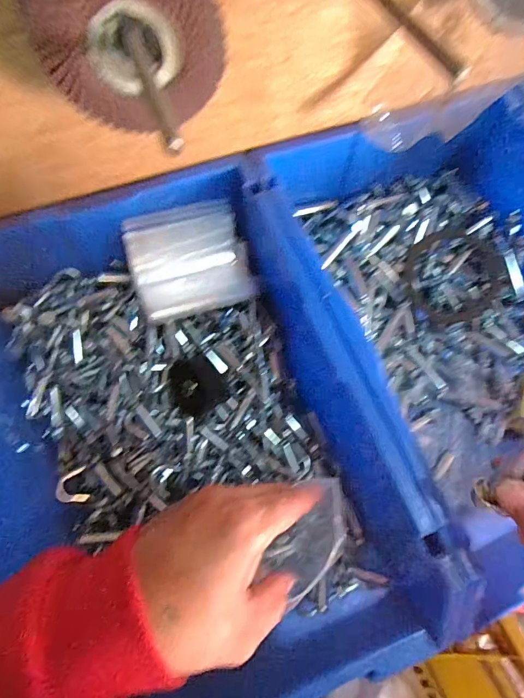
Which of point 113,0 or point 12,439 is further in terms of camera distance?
point 12,439

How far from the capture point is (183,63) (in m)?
0.231

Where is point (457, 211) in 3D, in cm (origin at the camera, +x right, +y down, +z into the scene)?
(23.9, -16.8, 49.7)

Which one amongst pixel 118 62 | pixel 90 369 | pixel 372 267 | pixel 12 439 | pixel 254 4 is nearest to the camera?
pixel 118 62

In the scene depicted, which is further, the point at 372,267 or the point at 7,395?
the point at 372,267

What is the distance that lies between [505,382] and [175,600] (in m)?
0.402

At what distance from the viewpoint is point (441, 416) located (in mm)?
465

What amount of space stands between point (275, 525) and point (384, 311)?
12.32 inches

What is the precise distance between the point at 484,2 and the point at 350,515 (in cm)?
43.6

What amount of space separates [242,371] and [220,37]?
0.883ft

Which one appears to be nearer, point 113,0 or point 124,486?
point 113,0

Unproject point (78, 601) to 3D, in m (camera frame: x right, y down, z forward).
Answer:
(-0.107, 0.147, 0.237)

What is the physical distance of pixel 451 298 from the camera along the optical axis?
48.7cm

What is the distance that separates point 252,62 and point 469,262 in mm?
319

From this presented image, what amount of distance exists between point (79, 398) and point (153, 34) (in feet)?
0.992

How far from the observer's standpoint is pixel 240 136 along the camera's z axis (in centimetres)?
37.4

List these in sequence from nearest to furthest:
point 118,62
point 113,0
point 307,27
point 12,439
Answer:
1. point 113,0
2. point 118,62
3. point 307,27
4. point 12,439

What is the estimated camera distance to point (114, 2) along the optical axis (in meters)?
0.201

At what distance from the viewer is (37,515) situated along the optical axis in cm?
37.7

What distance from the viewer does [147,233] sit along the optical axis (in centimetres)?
40.2

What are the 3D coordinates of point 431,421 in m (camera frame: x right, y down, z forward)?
(0.193, 0.083, 0.464)

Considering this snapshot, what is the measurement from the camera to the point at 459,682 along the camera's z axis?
1.736 feet

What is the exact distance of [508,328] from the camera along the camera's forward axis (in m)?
0.458
